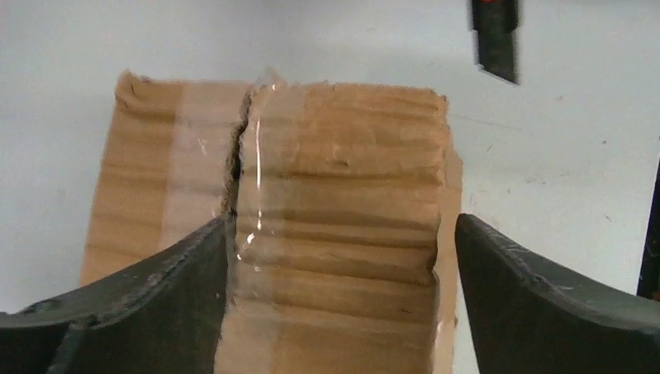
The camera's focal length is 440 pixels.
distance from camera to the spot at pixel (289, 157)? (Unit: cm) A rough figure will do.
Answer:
~15 centimeters.
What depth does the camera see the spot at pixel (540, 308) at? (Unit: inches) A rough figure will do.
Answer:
~3 inches.
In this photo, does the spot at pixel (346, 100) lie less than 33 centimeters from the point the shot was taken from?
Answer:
Yes.
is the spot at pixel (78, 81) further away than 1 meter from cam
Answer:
No.
